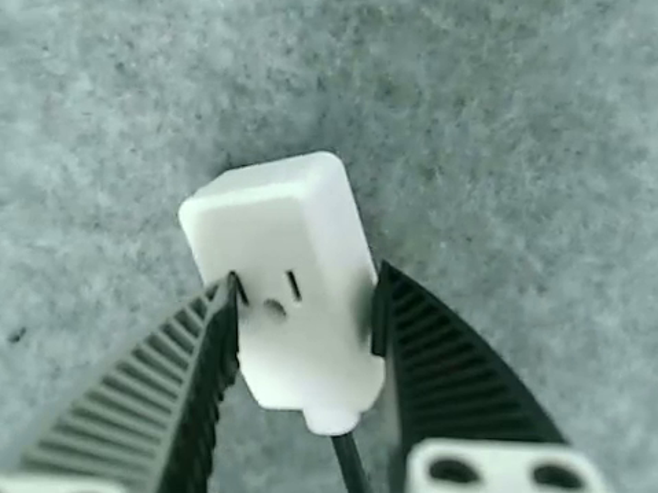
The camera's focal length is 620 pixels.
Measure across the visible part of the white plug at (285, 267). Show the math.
Actual size ≈ 5.7 cm
Edges: (252, 166), (341, 433)
Apparent size = √((341 - 252)² + (433 - 166)²) = 281 px
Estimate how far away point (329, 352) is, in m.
0.119
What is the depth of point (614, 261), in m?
0.153
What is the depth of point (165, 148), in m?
0.131
